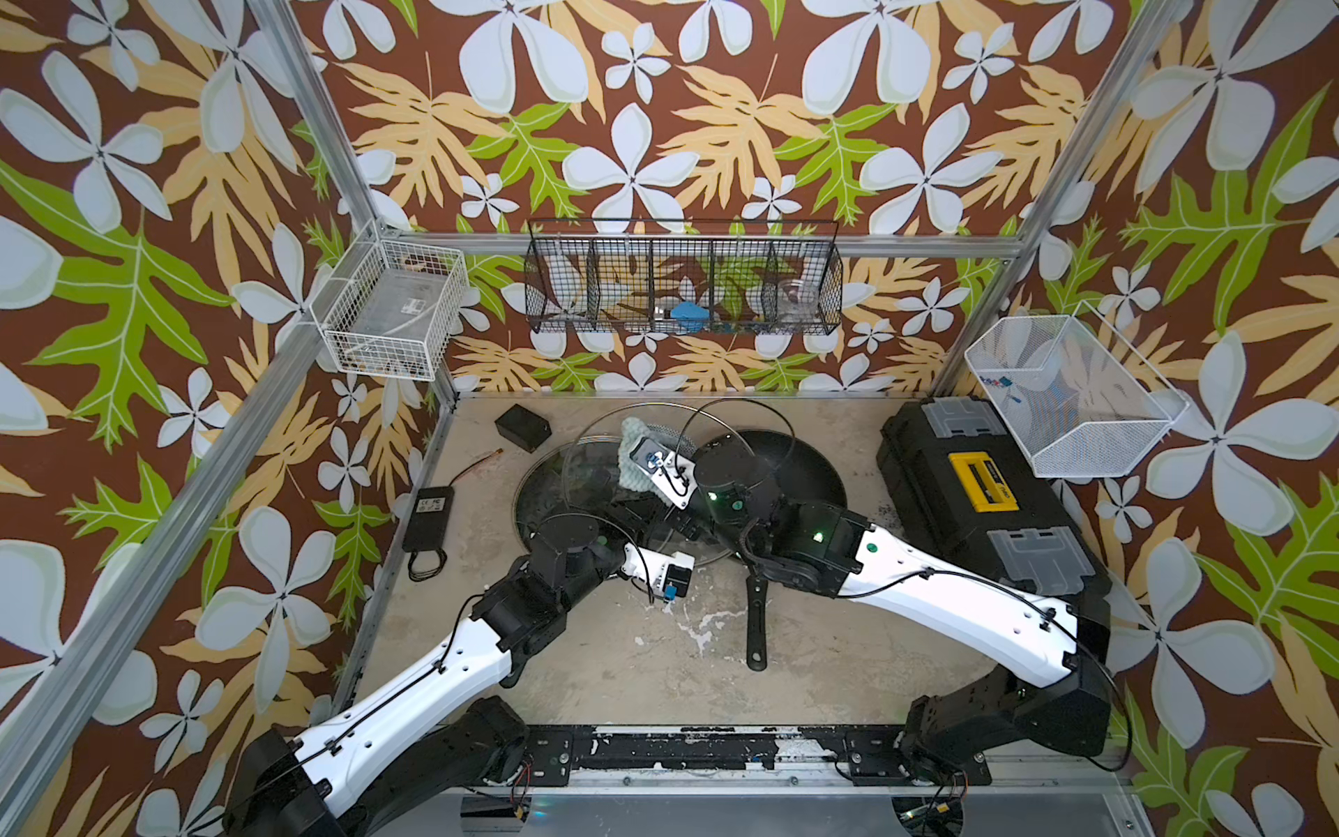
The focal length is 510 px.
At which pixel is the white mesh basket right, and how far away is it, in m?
(1079, 401), 0.832 m
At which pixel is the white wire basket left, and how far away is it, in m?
(392, 308), 0.871 m
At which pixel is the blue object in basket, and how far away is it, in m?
(692, 315), 0.952 m
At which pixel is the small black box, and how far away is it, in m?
(517, 424), 1.146 m
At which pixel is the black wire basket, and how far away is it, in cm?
(716, 278), 99.6 cm
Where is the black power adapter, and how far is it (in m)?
(429, 520), 1.001 m
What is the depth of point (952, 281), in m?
1.04
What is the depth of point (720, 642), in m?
0.87
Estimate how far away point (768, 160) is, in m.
0.85
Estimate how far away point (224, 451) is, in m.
0.60
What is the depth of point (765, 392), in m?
1.28
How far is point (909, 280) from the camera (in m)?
1.03
